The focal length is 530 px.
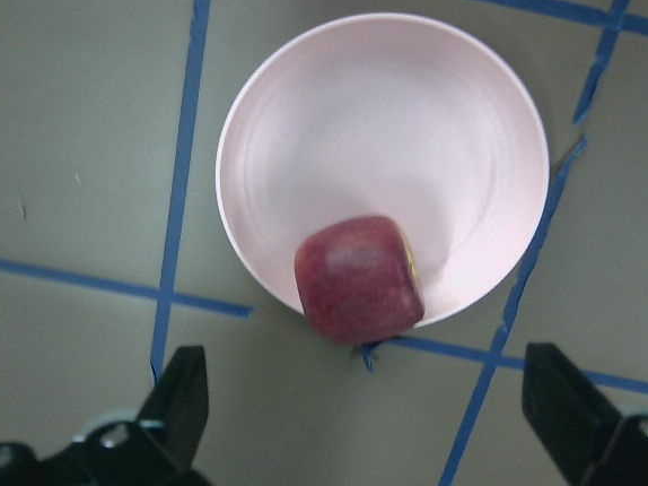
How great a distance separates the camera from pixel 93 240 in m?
0.37

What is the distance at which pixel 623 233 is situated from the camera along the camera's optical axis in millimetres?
352

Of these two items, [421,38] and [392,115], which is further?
[392,115]

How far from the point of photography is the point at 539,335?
38.1cm

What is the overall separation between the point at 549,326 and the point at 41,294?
0.37 m

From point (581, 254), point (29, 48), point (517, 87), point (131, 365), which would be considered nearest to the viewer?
point (517, 87)

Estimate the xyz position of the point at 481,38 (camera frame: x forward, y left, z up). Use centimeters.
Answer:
(31.2, -9.4, 12.2)

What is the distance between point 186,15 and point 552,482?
1.436 feet

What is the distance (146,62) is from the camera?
0.33m

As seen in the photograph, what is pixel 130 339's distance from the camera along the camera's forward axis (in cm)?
39.5

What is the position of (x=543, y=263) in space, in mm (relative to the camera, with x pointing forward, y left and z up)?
(361, -150, -14)

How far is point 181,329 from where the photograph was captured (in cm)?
39.0

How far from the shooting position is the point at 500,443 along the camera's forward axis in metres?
0.42

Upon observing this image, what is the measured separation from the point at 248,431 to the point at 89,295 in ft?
0.53

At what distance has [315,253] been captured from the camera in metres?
0.31

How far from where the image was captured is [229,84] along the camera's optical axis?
327 mm

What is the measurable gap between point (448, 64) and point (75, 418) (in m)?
0.38

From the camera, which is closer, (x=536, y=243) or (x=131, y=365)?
(x=536, y=243)

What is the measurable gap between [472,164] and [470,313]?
0.11 metres

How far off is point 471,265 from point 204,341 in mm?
199

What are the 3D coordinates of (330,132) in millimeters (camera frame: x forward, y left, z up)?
(331, -4, 69)

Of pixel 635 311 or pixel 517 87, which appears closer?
pixel 517 87

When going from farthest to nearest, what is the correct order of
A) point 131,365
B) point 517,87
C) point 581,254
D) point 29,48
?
1. point 131,365
2. point 581,254
3. point 29,48
4. point 517,87
